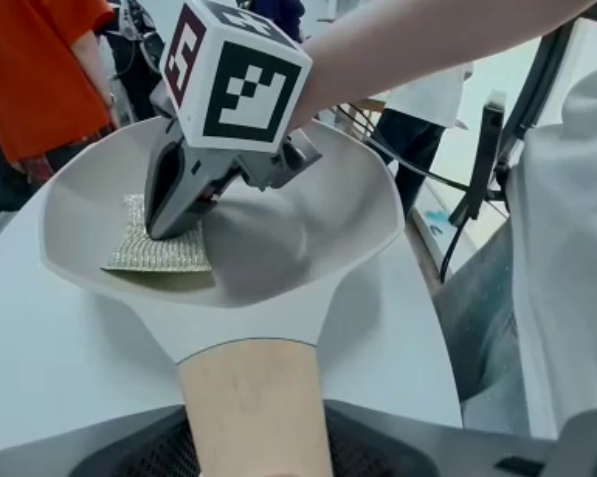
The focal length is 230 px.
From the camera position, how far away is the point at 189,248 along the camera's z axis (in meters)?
0.208

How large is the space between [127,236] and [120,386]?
0.145 metres

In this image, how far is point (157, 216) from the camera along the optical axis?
19.1 centimetres

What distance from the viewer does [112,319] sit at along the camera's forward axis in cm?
15.5

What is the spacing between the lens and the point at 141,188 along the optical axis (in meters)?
0.250

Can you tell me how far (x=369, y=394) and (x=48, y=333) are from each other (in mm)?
292

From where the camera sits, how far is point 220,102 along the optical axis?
11.6 cm

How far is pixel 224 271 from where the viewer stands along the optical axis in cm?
21.2

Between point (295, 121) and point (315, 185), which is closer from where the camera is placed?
point (295, 121)

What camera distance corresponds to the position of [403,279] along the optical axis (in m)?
0.248

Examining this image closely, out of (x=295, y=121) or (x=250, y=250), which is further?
(x=250, y=250)

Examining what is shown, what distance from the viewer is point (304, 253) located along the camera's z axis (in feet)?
0.808

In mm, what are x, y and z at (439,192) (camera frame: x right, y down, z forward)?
(1157, -400, 1889)

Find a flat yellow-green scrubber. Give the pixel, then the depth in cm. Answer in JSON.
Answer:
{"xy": [158, 250], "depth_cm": 19.3}

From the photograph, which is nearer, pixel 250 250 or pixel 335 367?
pixel 335 367

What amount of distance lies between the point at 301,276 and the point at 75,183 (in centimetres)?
24.2

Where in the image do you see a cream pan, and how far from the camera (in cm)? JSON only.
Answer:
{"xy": [345, 212], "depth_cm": 25.4}

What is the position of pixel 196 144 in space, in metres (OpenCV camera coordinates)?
(-0.055, -0.055, 0.123)

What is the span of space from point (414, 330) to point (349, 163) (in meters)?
0.183
